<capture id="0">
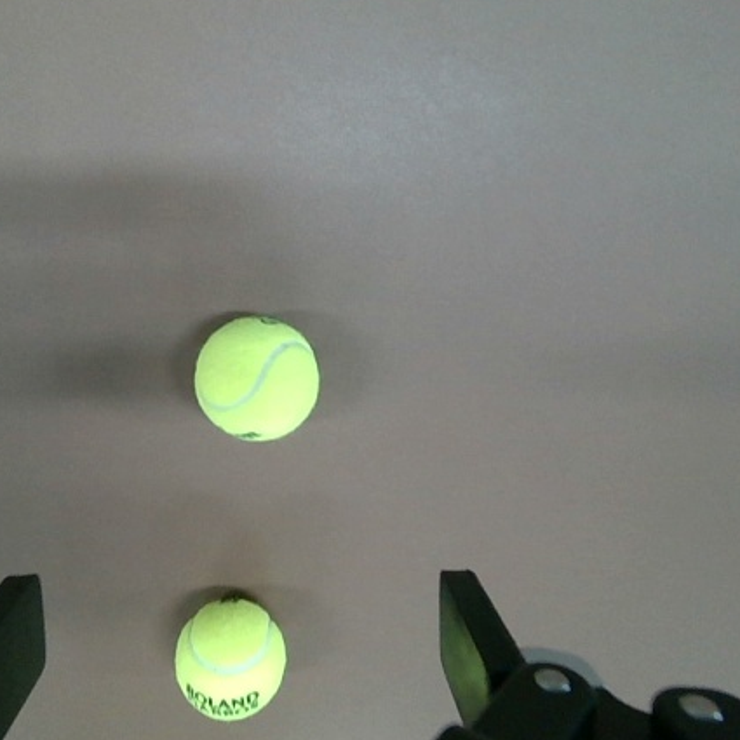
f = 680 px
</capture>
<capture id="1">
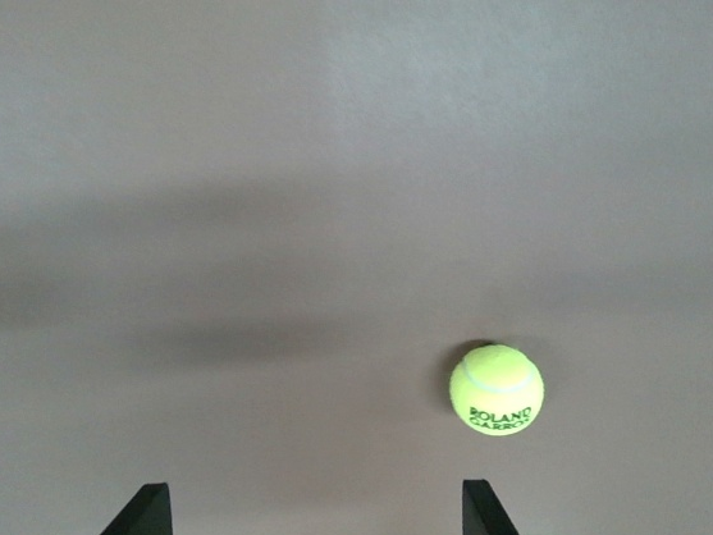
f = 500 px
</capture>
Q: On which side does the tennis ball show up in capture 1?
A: right
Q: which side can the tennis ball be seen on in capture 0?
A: left
